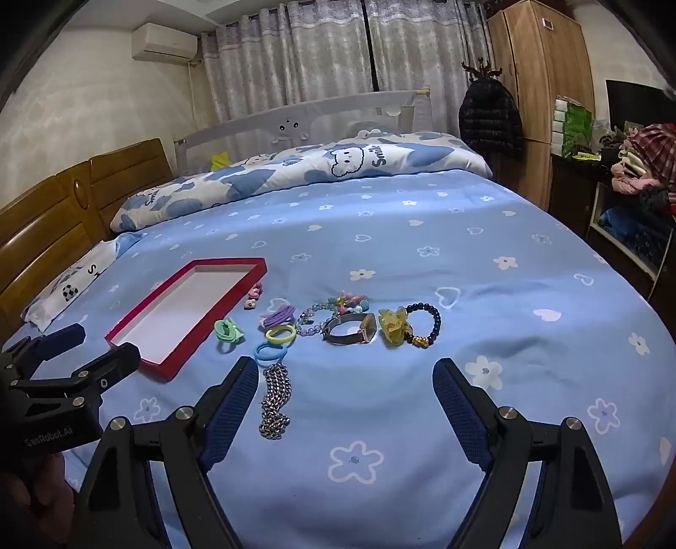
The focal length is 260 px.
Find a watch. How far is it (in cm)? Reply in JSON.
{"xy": [367, 328], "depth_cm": 29.5}
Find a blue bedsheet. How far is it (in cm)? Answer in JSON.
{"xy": [369, 466], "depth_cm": 16.5}
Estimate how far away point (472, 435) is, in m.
0.071
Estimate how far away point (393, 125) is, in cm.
143.1
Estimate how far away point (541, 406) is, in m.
0.172
